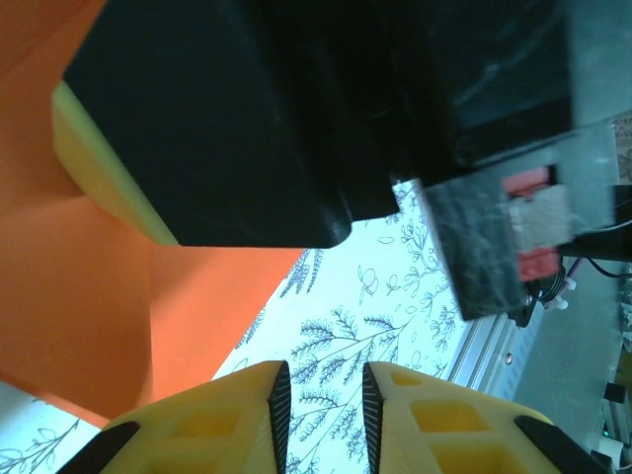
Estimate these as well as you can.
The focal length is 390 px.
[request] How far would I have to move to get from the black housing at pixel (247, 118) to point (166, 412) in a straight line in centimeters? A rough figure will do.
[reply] 5 cm
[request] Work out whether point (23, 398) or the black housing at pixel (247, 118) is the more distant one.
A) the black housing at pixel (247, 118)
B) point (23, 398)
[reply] B
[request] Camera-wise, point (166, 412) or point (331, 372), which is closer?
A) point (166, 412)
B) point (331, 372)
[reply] A
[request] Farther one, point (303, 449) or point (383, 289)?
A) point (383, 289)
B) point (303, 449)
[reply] A
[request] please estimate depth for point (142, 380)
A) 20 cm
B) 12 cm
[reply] B
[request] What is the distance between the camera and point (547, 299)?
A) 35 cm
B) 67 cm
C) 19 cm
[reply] A
